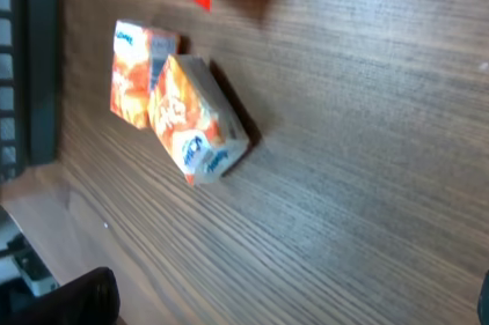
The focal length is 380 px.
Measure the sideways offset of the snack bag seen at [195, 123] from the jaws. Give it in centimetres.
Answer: Left by 6.3 cm
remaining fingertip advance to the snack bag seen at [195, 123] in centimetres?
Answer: About 14.1 cm
